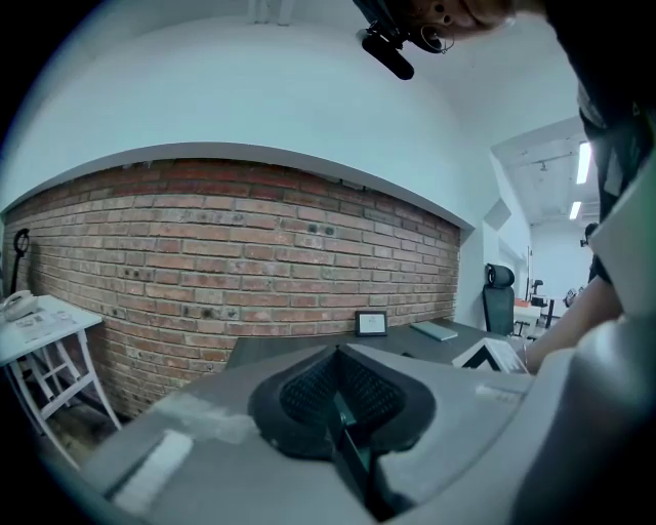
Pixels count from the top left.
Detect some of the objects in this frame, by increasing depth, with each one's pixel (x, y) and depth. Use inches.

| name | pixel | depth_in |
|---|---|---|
| light green notebook | [436, 331] | 24.4 |
| small black picture frame | [362, 326] | 24.8 |

